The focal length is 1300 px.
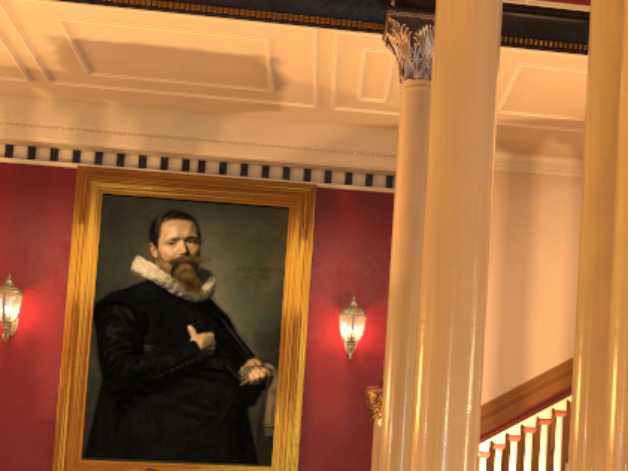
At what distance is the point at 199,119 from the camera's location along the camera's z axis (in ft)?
48.3

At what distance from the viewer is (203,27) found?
12167mm

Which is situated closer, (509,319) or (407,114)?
(407,114)

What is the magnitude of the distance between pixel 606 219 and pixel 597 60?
869 mm

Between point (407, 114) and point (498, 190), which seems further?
point (498, 190)

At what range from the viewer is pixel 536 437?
48.0ft

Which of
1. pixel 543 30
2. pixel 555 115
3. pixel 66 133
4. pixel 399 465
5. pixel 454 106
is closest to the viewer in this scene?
pixel 454 106

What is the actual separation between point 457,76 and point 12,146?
917cm

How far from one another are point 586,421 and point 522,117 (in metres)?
7.75

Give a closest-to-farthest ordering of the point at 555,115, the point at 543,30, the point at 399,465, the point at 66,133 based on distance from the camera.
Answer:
the point at 399,465 → the point at 543,30 → the point at 555,115 → the point at 66,133

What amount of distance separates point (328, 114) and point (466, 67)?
301 inches

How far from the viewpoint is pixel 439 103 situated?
6796 millimetres

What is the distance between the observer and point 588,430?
6.44 meters

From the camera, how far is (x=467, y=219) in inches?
260

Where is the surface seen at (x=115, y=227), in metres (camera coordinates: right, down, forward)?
(-2.09, -0.05, 14.86)

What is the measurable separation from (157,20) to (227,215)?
3257 millimetres

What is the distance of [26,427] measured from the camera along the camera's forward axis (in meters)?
14.5

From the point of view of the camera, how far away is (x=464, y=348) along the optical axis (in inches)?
255

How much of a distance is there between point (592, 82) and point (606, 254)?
0.94 m

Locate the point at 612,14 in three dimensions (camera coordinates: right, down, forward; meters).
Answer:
(1.55, -1.17, 6.86)

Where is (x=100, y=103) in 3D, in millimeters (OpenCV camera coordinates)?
(-2205, -1353, 14744)

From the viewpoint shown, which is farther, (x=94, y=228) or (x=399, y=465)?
(x=94, y=228)

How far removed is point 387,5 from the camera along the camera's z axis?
1003cm
